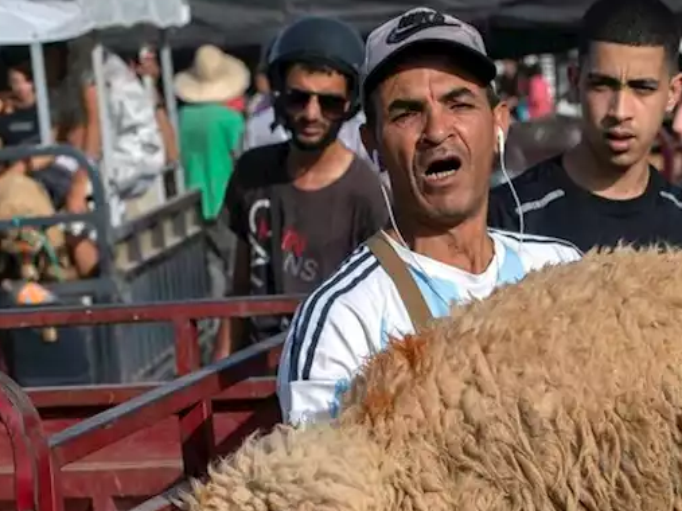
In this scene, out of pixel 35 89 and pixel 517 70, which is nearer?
pixel 35 89

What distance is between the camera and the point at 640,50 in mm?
4085

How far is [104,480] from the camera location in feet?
14.6

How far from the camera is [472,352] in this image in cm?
249

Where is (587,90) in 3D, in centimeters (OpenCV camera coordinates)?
(59, -40, 415)

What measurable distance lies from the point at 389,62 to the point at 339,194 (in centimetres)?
262

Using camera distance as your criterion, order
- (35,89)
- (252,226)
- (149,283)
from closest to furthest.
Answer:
(252,226) < (149,283) < (35,89)

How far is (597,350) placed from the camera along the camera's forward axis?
2.49 meters

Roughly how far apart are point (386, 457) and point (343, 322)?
0.36 metres

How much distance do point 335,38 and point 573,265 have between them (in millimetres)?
2726

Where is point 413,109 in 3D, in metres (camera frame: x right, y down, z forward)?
(0.12, -0.24, 2.85)

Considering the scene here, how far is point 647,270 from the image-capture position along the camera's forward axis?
2665 millimetres

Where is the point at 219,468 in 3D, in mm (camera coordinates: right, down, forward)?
(-172, 302, 2441)

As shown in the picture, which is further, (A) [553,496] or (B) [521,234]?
(B) [521,234]

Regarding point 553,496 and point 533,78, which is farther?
point 533,78

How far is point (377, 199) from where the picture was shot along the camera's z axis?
5.48 meters

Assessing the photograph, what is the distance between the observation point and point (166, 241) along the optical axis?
1079cm

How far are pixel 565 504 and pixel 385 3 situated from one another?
12540 millimetres

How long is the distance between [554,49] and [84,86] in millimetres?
7421

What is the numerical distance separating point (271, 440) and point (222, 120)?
11.1 metres

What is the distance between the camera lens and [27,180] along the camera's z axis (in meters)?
9.51

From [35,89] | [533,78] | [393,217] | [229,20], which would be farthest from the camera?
[533,78]

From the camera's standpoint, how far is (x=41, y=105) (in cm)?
1100
